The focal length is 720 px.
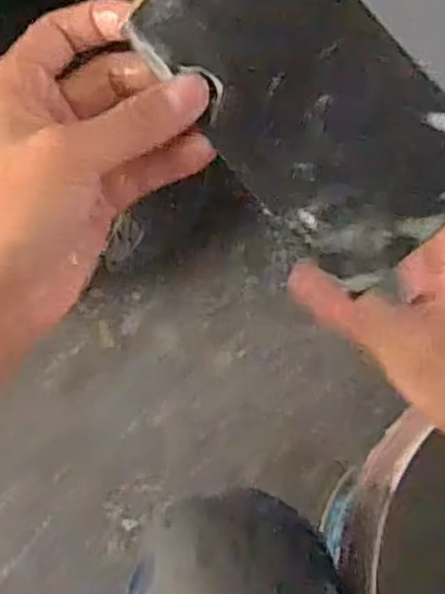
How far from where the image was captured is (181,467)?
831mm

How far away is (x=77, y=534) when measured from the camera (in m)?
0.823

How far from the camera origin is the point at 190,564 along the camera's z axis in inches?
16.26

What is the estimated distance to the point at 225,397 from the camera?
2.747 ft

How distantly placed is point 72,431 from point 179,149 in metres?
0.624

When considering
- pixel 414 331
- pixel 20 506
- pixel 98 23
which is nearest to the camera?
pixel 98 23

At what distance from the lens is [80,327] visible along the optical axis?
0.848 meters

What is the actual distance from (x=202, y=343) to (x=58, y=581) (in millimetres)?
299

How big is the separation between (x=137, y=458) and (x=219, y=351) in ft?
0.500

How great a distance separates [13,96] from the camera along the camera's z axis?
0.856ft

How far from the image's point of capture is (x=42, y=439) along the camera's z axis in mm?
830

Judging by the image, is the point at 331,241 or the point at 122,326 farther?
the point at 122,326

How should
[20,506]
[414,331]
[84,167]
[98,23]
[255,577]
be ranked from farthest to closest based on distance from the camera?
[20,506], [255,577], [414,331], [98,23], [84,167]

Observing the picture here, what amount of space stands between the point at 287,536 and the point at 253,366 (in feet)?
1.316

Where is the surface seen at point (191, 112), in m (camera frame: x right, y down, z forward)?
(-0.012, -0.069, 0.263)

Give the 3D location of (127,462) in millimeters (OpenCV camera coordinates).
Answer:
(-108, 185, 838)

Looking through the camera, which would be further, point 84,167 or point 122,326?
point 122,326

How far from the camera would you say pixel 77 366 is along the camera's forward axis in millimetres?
847

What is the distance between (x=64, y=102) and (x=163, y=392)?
1.972 ft

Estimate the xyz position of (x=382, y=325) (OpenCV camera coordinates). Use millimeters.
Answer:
(66, 11, 303)

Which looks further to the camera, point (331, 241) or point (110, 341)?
point (110, 341)

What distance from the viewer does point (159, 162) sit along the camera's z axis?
277mm

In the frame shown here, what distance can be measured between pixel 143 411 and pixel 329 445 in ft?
0.711
